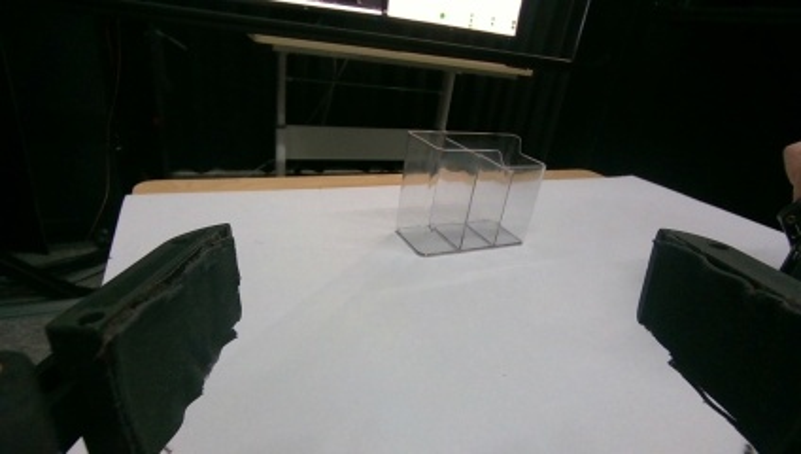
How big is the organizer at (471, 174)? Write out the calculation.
Real span ≈ 13.3 cm
Opposite edges: (402, 191), (536, 196)
Span in the image = sqrt((536 - 402)^2 + (196 - 191)^2) = 134 px
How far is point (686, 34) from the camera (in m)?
1.32
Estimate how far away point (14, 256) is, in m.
1.11
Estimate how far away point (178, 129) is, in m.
1.98
